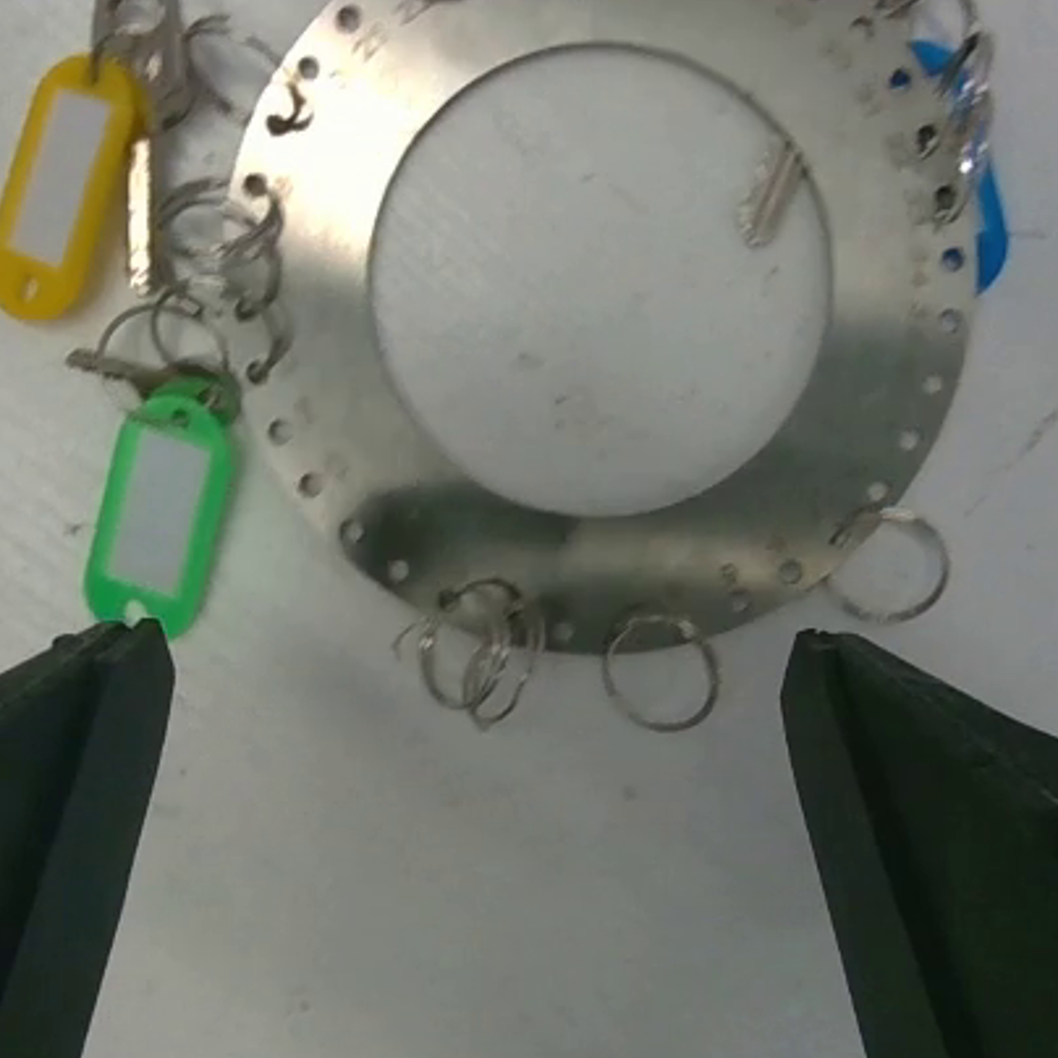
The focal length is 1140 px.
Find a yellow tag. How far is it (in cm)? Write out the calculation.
Location: (82, 121)
Edges: (13, 313), (109, 58)
Size in pixels = sqrt((109 - 13)^2 + (313 - 58)^2) = 272 px
Real size: about 4.8 cm
Distance from the camera = focal length * real size / size in pixels = 1140 * 4.8 / 272 = 20.1 cm
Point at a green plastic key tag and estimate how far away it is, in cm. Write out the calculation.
Location: (166, 496)
Edges: (104, 490), (221, 519)
Size in pixels = sqrt((221 - 104)^2 + (519 - 490)^2) = 121 px
Real size: about 2.2 cm
Distance from the camera = focal length * real size / size in pixels = 1140 * 2.2 / 121 = 20.7 cm
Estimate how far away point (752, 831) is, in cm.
23.0
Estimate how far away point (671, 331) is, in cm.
21.6
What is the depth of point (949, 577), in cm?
22.4
